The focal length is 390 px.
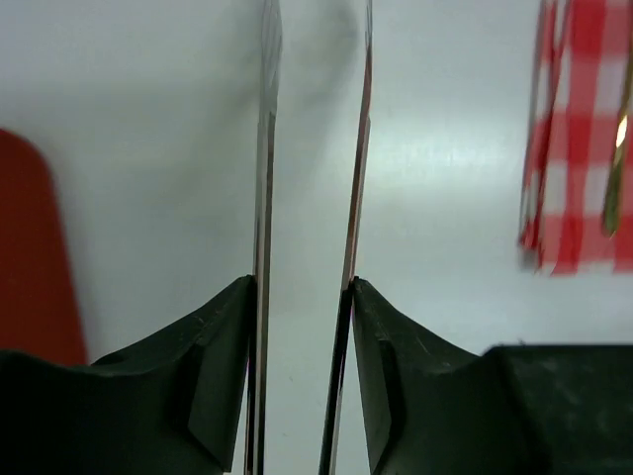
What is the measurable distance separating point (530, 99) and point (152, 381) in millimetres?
283

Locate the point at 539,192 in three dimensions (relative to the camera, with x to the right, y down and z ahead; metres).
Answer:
(0.153, -0.032, 0.268)

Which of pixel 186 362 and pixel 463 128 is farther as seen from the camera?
pixel 463 128

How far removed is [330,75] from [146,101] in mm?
117

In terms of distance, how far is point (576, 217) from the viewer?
0.891 ft

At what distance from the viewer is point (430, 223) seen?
0.27 m

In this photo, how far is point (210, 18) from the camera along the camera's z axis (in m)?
0.23

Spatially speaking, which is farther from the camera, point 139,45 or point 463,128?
point 463,128

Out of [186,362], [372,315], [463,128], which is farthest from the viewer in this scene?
[463,128]

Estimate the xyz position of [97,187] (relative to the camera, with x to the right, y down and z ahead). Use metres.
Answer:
(-0.144, -0.033, 0.249)

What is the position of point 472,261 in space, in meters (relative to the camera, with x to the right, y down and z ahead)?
(0.109, 0.017, 0.278)

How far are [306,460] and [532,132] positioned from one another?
294 millimetres

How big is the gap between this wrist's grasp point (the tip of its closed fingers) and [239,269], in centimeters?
12.8

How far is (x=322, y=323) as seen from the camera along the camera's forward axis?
0.28 meters

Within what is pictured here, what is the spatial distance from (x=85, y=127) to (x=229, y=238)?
113mm

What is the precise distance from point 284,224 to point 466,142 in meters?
0.14

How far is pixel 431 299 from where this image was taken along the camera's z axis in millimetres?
281

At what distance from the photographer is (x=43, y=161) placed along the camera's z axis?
242mm

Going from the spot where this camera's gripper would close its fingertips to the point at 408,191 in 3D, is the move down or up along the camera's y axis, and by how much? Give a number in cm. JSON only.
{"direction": "up", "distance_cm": 5.0}

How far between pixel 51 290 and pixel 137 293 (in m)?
0.06

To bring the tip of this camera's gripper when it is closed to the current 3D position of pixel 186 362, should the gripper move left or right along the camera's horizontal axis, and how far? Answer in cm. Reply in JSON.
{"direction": "left", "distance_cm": 2.0}

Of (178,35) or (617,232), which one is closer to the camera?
(178,35)

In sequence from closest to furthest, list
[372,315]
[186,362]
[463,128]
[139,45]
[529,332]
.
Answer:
1. [186,362]
2. [372,315]
3. [139,45]
4. [463,128]
5. [529,332]

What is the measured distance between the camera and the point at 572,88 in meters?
0.25

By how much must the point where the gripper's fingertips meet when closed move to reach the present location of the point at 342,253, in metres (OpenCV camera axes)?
(0.022, -0.008, 0.121)

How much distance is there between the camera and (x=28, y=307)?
260mm

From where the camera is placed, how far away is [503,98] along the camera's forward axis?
25.6cm
